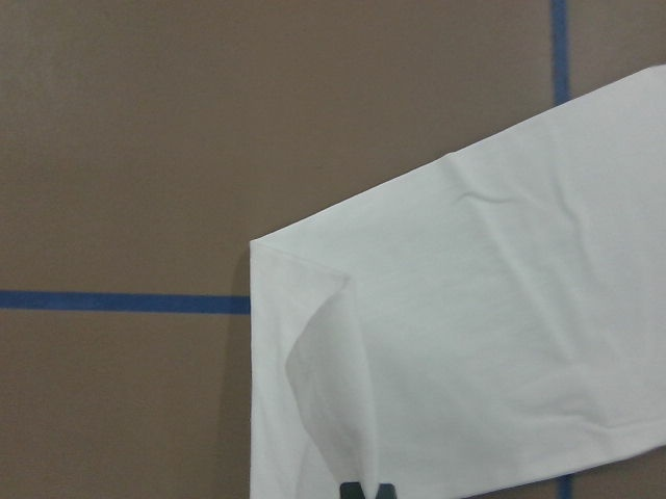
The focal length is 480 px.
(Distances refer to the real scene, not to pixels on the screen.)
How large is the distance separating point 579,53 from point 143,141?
0.29 meters

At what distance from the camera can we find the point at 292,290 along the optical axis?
0.29 metres

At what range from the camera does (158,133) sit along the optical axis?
0.976ft

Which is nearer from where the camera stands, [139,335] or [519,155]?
[139,335]

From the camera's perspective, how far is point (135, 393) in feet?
0.92

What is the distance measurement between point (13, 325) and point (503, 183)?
0.31 metres

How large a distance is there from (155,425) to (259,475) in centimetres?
6.7

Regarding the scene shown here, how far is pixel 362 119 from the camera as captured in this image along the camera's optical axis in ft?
1.00

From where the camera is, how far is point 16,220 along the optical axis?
0.957 feet

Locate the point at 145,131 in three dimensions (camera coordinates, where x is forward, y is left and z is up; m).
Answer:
(0.297, 0.116, 0.074)

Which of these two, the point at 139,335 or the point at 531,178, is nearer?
the point at 139,335

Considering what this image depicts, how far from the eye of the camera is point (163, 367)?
11.12 inches

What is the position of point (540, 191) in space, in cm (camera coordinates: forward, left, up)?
(30.4, -13.0, 3.8)

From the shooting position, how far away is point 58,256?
0.29 meters

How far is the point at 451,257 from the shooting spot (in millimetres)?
298

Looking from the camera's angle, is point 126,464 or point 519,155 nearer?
point 126,464

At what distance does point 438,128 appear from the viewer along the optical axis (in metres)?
0.31

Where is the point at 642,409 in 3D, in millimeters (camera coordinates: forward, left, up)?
(290, -186, -94)

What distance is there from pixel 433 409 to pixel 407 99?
0.630 ft

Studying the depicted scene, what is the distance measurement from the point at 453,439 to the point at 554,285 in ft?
0.37

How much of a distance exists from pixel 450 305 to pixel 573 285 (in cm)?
7.8
